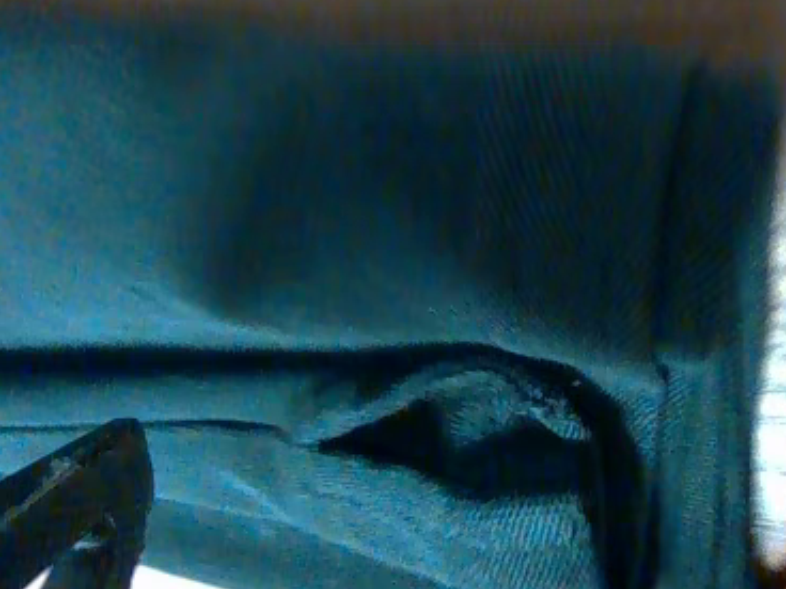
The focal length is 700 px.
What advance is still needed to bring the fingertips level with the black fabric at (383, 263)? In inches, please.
0.9 in
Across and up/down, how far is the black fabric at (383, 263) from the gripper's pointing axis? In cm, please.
1.3 cm left, then 2.1 cm up
